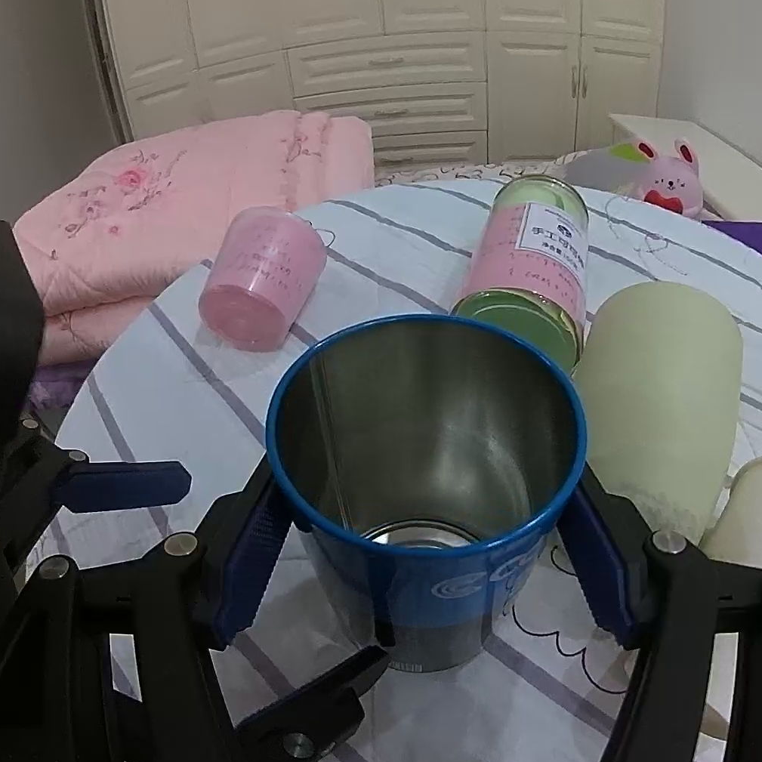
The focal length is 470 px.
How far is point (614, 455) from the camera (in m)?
0.14
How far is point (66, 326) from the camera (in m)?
0.72
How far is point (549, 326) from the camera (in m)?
0.20
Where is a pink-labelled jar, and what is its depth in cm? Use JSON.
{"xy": [268, 265], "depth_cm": 25.1}
